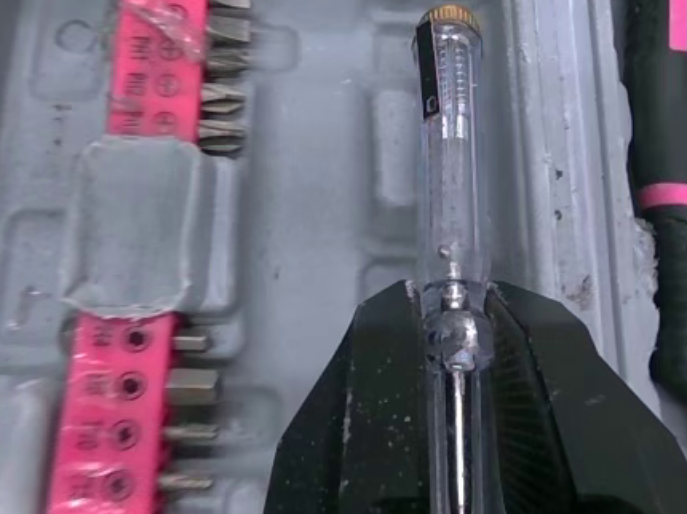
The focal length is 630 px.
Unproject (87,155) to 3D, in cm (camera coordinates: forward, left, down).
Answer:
(11.3, 4.4, -1.8)

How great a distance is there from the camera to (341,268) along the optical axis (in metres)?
0.121

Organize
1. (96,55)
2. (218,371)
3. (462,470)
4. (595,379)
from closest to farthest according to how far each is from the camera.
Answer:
(595,379)
(462,470)
(218,371)
(96,55)

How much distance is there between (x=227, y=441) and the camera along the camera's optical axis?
0.361 ft

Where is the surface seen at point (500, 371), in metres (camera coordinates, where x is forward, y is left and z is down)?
(0.085, -0.022, 0.016)

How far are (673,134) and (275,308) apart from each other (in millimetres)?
82

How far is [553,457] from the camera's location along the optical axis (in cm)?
6.0

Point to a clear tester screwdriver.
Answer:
(449, 168)

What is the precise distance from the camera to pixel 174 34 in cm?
12.0

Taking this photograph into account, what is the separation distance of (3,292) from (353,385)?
0.084m

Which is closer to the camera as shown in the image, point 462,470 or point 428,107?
point 462,470

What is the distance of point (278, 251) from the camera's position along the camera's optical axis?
0.122m

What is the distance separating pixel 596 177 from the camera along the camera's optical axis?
111mm

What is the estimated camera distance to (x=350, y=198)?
0.409ft

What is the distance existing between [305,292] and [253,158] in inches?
1.15

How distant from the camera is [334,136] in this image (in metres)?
0.128

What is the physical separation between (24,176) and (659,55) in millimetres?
126

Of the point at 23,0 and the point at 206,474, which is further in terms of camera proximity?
the point at 23,0
